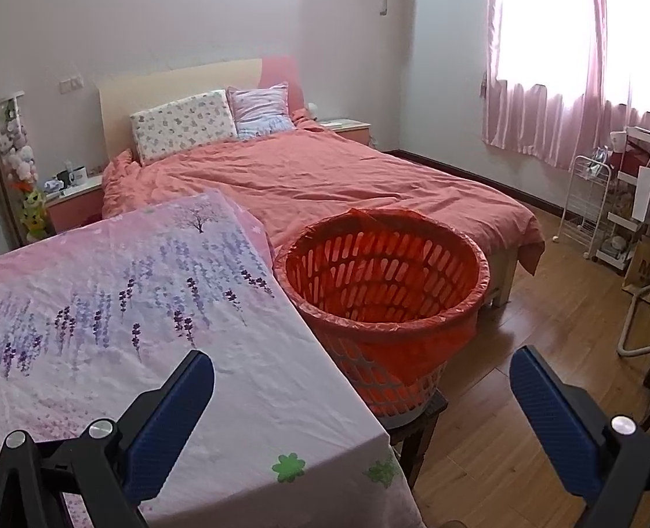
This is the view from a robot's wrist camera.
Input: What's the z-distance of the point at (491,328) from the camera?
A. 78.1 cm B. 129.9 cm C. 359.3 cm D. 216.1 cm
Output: B
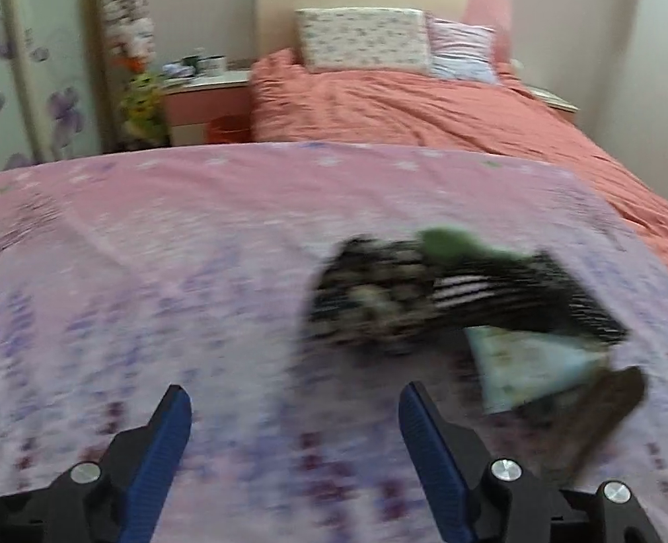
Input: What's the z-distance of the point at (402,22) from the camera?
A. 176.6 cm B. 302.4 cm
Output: A
